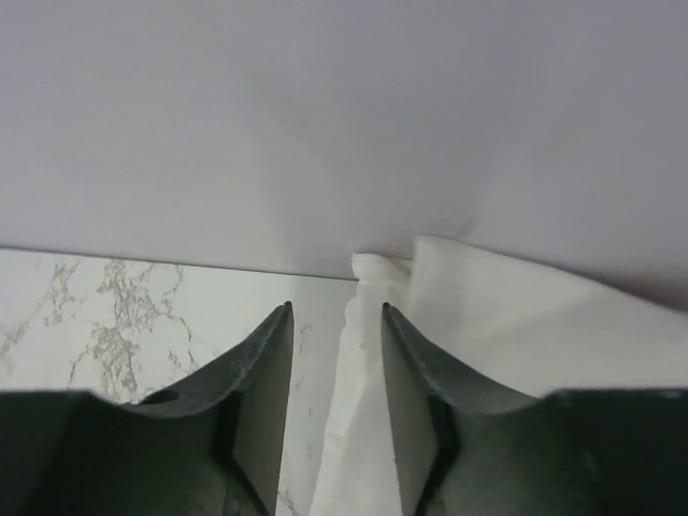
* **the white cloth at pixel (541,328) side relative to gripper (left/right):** right
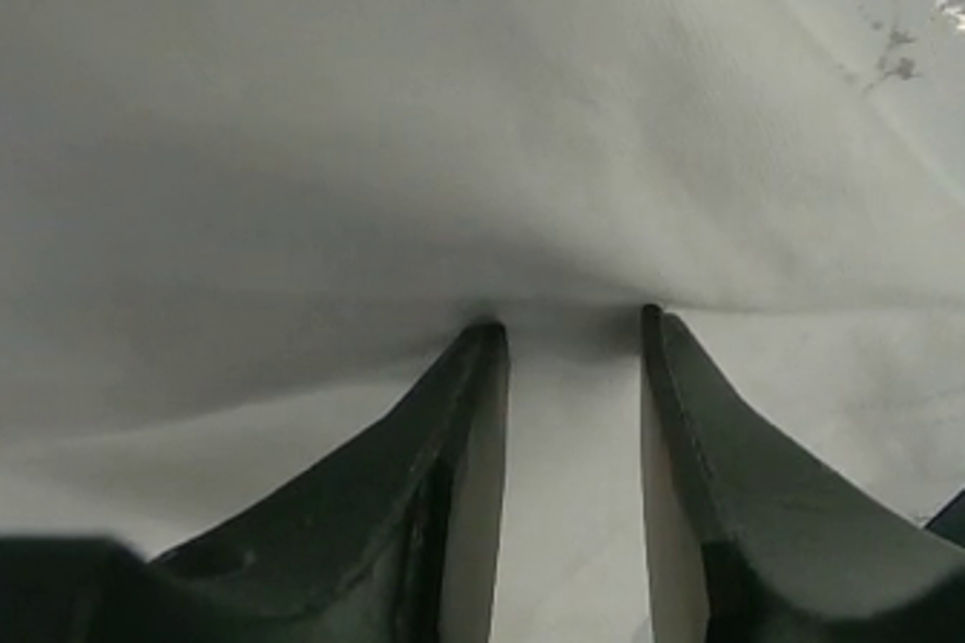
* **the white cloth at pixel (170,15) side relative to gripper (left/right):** left
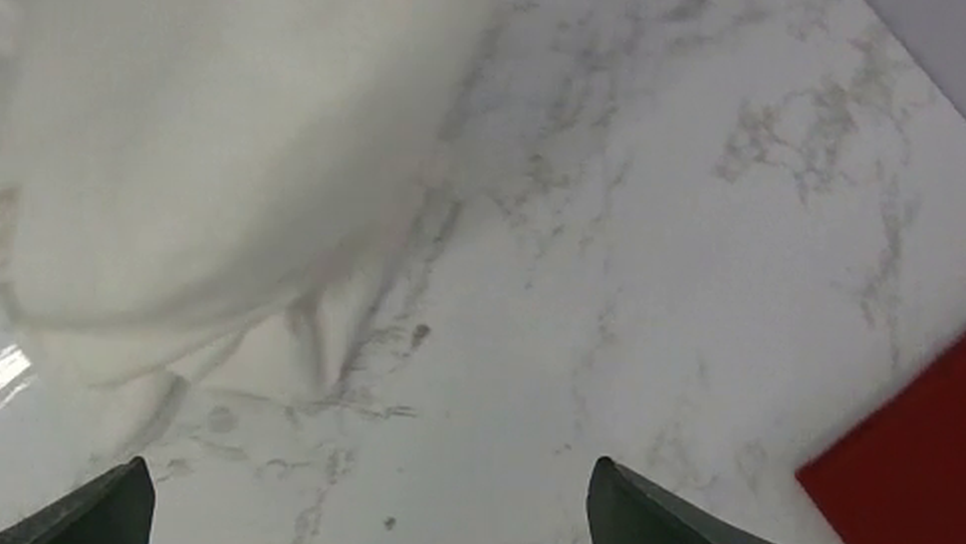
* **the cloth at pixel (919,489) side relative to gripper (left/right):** right
